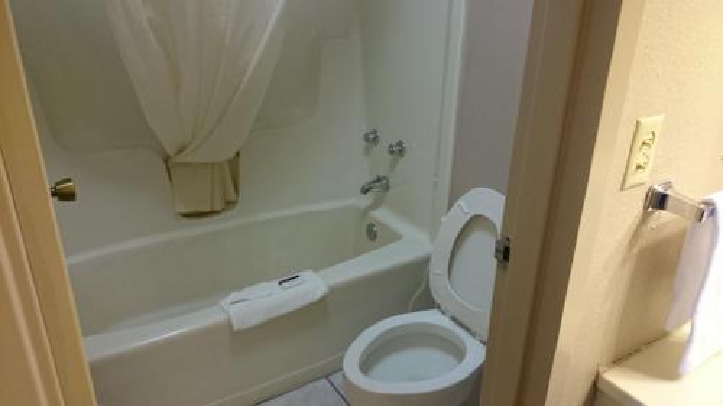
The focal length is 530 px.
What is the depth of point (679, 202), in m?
0.91
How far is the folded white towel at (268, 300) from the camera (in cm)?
184.6
